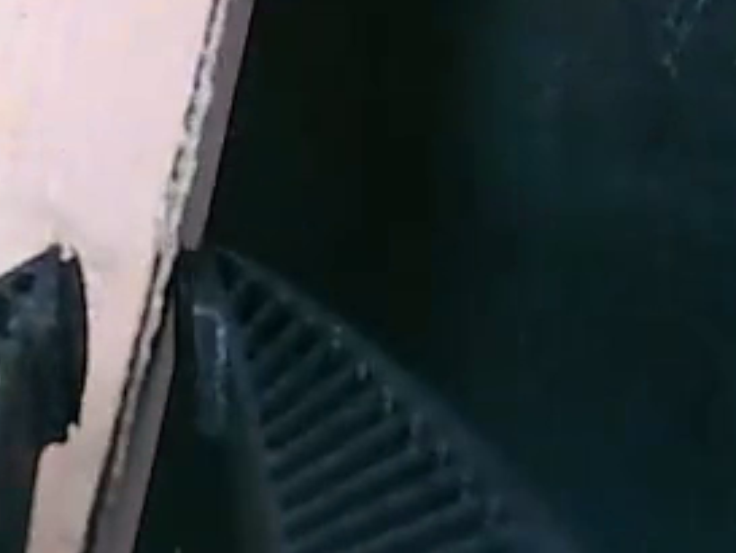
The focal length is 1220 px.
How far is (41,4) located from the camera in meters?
0.170

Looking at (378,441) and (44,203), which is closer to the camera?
(378,441)

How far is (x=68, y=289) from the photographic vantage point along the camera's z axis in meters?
0.125

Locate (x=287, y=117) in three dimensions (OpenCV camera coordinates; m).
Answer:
(-0.011, -0.022, 0.167)

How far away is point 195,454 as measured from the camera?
0.163 metres

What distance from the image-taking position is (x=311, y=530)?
9.8 cm

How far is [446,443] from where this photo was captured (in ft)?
0.352

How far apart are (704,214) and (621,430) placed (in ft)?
0.098

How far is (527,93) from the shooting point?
0.547 ft

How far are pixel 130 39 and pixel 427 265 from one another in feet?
0.172

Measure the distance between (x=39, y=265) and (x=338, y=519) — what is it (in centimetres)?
4.7

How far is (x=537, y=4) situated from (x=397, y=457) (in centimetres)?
8.3

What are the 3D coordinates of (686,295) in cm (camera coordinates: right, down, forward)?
(4.0, 0.2, 16.6)

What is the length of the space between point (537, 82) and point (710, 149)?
2.4 cm

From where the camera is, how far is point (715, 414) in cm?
16.5

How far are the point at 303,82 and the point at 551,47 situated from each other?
0.034 m

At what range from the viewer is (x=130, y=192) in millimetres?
167

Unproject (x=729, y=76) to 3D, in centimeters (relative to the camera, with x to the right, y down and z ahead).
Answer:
(4.7, -2.7, 16.8)

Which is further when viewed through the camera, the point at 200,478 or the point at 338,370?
the point at 200,478

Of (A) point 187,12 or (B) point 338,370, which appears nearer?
(B) point 338,370

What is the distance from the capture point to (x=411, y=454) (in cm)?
10.6
